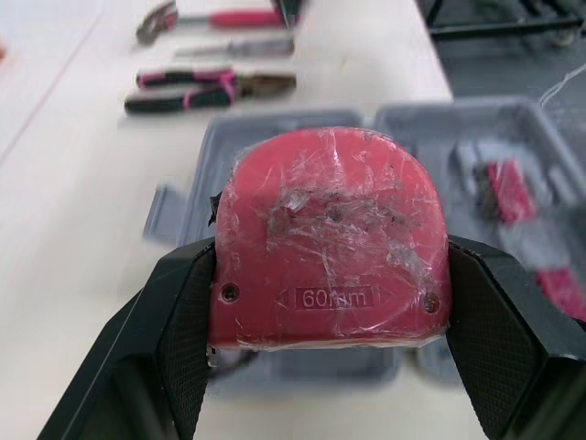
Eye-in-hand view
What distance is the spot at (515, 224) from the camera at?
205 millimetres

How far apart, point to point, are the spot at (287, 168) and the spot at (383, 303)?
41 millimetres

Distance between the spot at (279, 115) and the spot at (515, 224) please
178 millimetres

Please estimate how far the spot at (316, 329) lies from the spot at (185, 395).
30 millimetres

